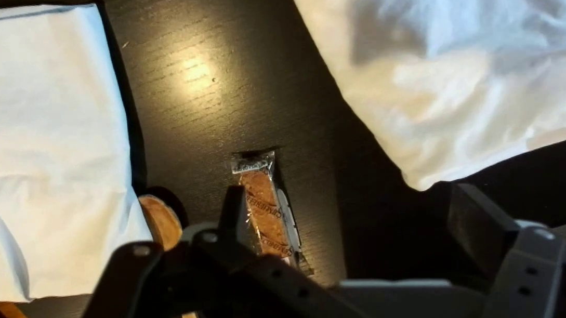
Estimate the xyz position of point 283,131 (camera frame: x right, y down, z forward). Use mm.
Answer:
(0, -23, 317)

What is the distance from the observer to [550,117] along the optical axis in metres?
0.247

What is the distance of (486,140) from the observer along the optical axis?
25.8cm

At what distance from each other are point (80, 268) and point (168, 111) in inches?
7.37

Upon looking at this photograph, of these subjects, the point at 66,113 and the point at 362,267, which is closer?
the point at 66,113

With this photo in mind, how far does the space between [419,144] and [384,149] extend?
0.084ft

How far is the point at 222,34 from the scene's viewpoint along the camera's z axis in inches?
11.23

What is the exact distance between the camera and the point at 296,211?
0.351 meters

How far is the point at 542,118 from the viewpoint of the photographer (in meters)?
0.248

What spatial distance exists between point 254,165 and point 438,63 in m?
0.157

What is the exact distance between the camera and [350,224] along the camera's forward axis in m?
0.352

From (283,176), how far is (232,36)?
12.6cm

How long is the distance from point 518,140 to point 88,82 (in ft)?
1.027

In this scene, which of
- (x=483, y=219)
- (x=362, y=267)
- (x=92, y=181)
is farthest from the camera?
(x=362, y=267)

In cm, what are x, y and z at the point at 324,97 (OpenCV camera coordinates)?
(3.3, -4.8, 30.0)

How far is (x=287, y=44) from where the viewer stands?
0.932ft

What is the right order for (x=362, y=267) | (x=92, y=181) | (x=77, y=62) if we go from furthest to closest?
(x=362, y=267) > (x=92, y=181) > (x=77, y=62)

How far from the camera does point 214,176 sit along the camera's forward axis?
0.343 metres

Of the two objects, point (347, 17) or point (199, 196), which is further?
point (199, 196)

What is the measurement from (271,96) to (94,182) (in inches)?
6.63

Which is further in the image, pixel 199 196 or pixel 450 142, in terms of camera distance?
pixel 199 196

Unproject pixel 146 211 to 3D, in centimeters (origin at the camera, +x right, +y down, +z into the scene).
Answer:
(-12.8, 4.9, 35.7)

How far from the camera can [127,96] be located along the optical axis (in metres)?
0.316
